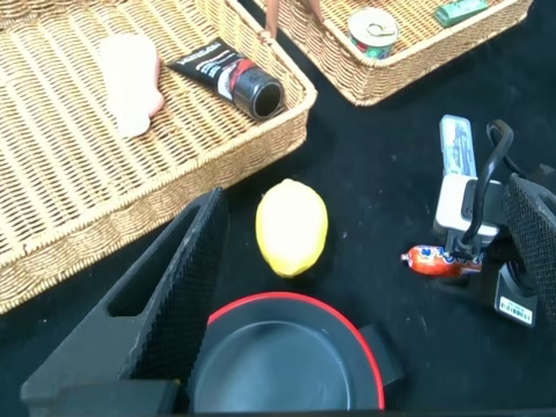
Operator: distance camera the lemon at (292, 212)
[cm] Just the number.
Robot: 32.0
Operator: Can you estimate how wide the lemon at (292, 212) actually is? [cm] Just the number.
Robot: 6.1
